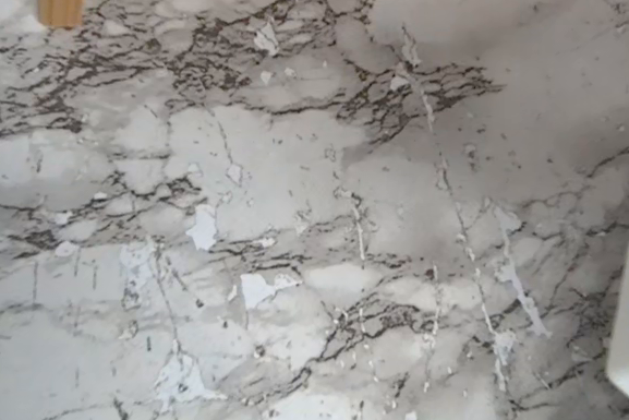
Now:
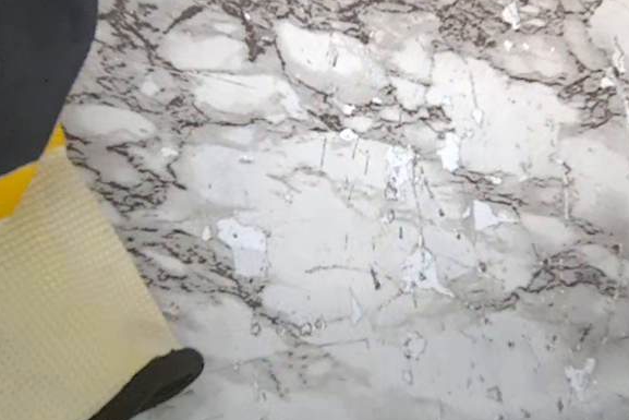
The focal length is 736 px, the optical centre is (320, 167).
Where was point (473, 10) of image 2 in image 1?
[216, 49]
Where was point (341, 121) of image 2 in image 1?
[55, 235]
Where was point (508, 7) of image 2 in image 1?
[261, 31]
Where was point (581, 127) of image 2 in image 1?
[370, 145]
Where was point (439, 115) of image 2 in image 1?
[185, 187]
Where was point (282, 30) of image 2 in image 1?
out of view
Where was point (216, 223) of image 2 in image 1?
out of view
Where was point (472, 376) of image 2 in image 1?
out of view
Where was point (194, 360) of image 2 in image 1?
out of view
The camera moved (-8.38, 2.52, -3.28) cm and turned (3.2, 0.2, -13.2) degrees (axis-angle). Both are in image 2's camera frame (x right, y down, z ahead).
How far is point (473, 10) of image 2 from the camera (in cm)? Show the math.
Same point in image 1: (216, 49)
Lens distortion: small, but non-square pixels can throw off triangulation
Depth by eye ≈ 27.4 cm
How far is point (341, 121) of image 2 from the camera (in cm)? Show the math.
Same point in image 1: (55, 235)
Lens distortion: small
Without the rotation = (55, 235) rotated by (-3.2, -0.2, 13.2) degrees = (38, 213)
Disparity in x = 38 − 341 = -303 px
Pixels from centre = 38 − 320 = -282 px
Depth = (focal length × move right − pixels from centre × move ahead) ÷ disparity = (736 × (-8.38) − (-282) × (-3.28)) ÷ (-303) = (-6167.68 − 924.96) ÷ (-303) = -7092.64 ÷ (-303) = 23.4 cm
